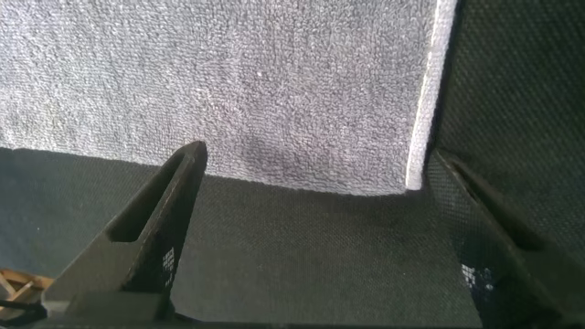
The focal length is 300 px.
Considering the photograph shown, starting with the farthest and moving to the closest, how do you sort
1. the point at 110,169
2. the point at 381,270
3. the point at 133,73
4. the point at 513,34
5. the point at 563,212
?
the point at 110,169
the point at 381,270
the point at 133,73
the point at 563,212
the point at 513,34

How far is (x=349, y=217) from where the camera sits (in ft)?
0.501

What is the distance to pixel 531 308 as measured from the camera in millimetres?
68

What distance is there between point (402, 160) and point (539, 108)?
0.050 meters

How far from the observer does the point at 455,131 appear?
11.7 cm

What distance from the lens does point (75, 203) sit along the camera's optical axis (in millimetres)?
227

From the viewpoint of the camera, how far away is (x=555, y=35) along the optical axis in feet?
0.308

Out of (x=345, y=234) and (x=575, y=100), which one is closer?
(x=575, y=100)

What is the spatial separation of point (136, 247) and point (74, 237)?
0.233 metres

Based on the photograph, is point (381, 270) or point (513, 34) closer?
point (513, 34)

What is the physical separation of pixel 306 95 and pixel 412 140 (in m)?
0.047

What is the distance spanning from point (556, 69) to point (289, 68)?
9.2cm

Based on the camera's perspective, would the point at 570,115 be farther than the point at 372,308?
No

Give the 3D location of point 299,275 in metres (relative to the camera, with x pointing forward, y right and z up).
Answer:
(0.185, 0.006, -0.067)

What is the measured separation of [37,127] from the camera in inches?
7.11

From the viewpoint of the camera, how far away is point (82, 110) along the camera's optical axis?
0.535 ft

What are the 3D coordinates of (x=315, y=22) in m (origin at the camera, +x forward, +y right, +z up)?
(0.108, 0.009, 0.053)

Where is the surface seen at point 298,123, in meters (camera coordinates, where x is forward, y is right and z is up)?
(0.130, 0.004, 0.019)

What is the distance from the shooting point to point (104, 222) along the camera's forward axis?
227 mm

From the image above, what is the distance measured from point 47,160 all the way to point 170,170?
17.2 cm

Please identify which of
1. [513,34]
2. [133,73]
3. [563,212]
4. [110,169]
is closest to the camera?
[513,34]

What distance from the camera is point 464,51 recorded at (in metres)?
0.103

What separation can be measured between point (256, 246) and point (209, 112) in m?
0.089
